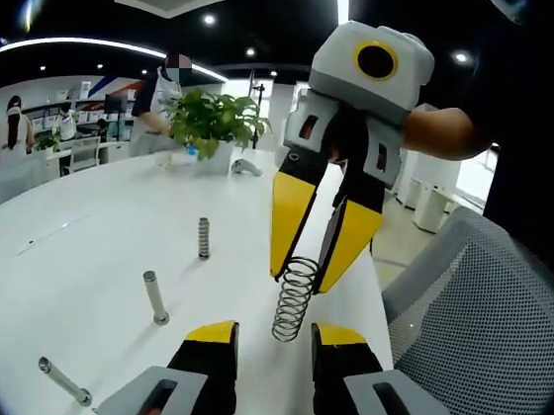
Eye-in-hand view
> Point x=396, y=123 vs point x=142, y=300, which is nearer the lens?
Point x=396, y=123.
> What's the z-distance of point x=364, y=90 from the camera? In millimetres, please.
About 116 millimetres.
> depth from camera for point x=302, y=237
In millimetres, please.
About 367 millimetres.
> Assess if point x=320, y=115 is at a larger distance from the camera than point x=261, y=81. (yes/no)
No.
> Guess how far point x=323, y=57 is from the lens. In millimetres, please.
About 111 millimetres.
